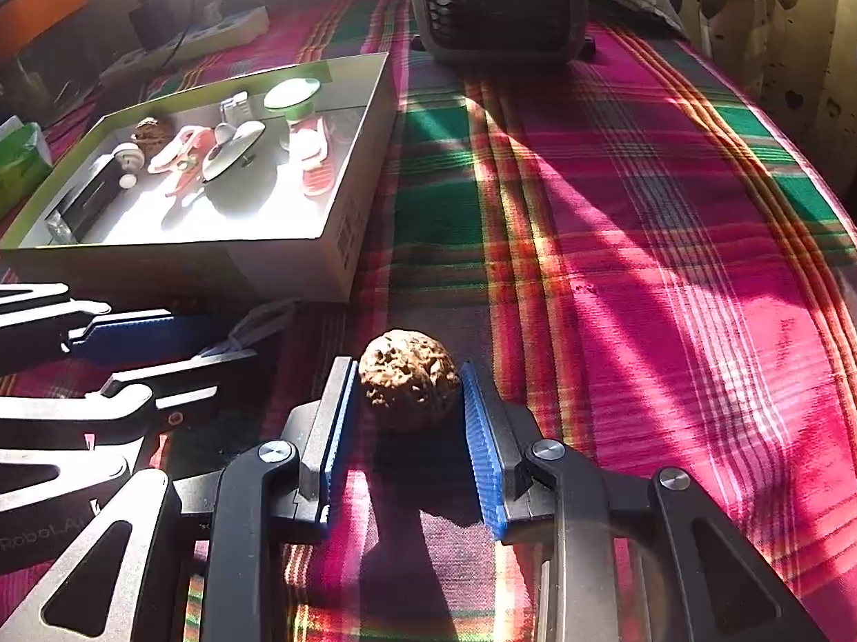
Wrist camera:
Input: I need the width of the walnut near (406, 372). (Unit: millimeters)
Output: Roughly 26mm.
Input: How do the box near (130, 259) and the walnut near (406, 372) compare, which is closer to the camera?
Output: The walnut.
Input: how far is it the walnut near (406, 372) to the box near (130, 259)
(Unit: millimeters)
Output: Roughly 127mm.
